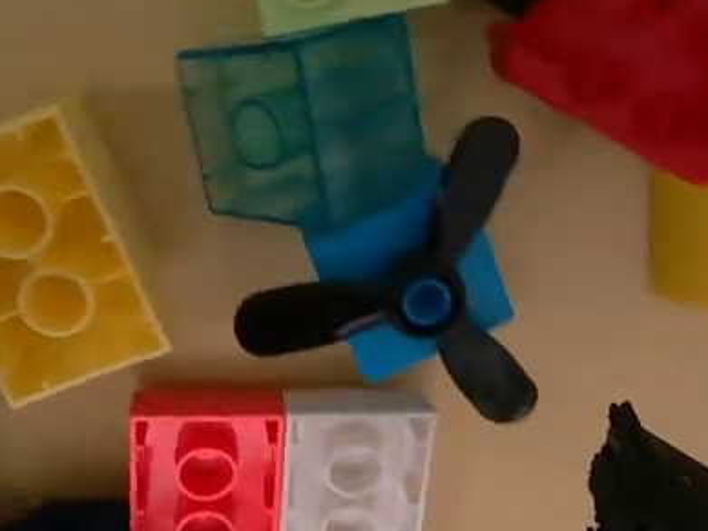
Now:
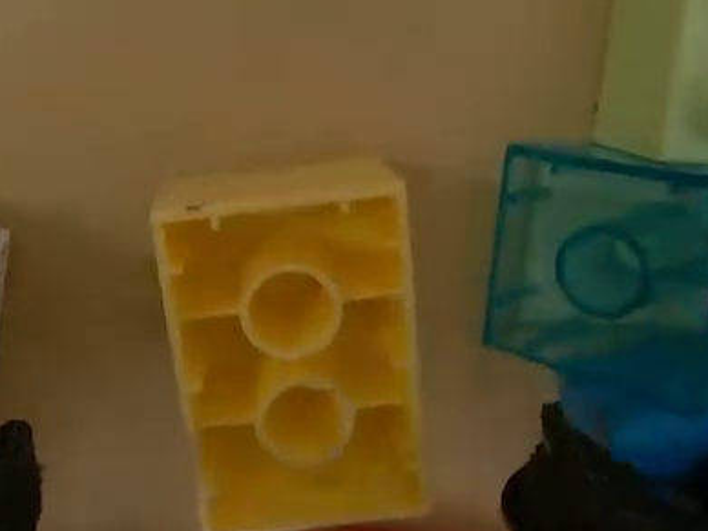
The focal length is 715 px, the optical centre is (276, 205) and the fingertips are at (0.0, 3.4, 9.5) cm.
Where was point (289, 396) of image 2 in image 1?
[38, 286]
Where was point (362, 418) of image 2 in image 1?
[101, 290]
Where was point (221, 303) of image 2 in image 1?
out of view
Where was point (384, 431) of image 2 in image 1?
[128, 297]
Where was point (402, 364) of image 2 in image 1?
[109, 241]
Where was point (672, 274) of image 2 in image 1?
[290, 123]
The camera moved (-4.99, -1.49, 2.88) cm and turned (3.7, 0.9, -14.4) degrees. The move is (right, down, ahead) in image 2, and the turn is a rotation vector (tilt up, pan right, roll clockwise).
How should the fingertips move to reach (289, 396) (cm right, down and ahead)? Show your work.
Same point in image 1: (38, 286)
Lens distortion: small
Without the rotation = (38, 286) rotated by (-3.7, -0.9, 14.4) degrees = (5, 269)
Disparity in x = 5 - 289 = -284 px
Pixels from centre = 5 - 276 = -271 px
Depth = (focal length * move right - pixels from centre * move ahead) / disparity = (715 * (-4.99) - (-271) * 2.88) / (-284) = (-3567.85 - (-780.48)) / (-284) = -2787.37 / (-284) = 9.8 cm
Right of the camera = (x - centre x) * depth / focal length = (289 - 276) * 9.8 / 715 = 0.2 cm
Down from the camera = (y - centre y) * depth / focal length = (396 - 205) * 9.8 / 715 = 2.6 cm
Offset = (right, down, depth) - fingertips = (0.2, 2.6, 9.8) - (0.0, 3.4, 9.5) = (0.2, -0.8, 0.3) cm
Between the fingers? maybe
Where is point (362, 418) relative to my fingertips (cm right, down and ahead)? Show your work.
Same point in image 1: (101, 290)
Lens distortion: small
Without the rotation = (101, 290) rotated by (-3.7, -0.9, 14.4) degrees = (66, 289)
Disparity in x = 66 - 362 = -296 px
Pixels from centre = 66 - 276 = -210 px
Depth = (focal length * move right - pixels from centre * move ahead) / disparity = (715 * (-4.99) - (-210) * 2.88) / (-296) = (-3567.85 - (-604.8)) / (-296) = -2963.05 / (-296) = 10.0 cm
Right of the camera = (x - centre x) * depth / focal length = (362 - 276) * 10.0 / 715 = 1.2 cm
Down from the camera = (y - centre y) * depth / focal length = (418 - 205) * 10.0 / 715 = 3.0 cm
Offset = (right, down, depth) - fingertips = (1.2, 3.0, 10.0) - (0.0, 3.4, 9.5) = (1.2, -0.4, 0.5) cm
Between the fingers? maybe
